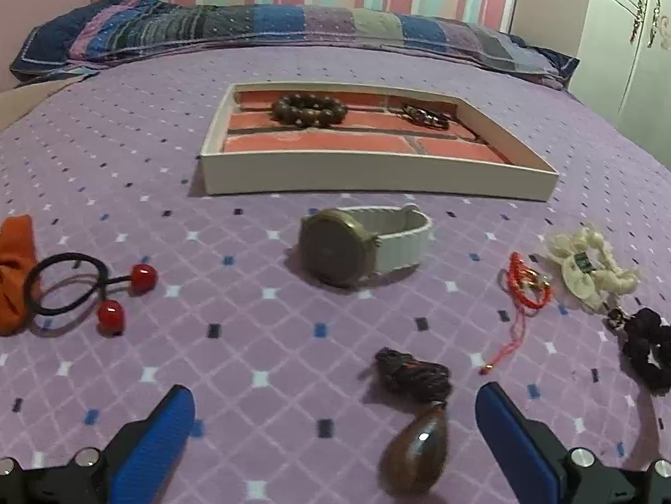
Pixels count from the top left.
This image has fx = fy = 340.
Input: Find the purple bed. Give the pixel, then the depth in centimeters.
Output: [110, 169], 27 cm
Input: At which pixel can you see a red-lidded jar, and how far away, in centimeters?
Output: I'd need a view that shows the red-lidded jar, and this one doesn't.
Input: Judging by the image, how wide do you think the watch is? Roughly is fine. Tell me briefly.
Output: About 7 cm.
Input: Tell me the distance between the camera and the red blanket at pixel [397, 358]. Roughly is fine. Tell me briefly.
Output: No red blanket in view, so I can't say.
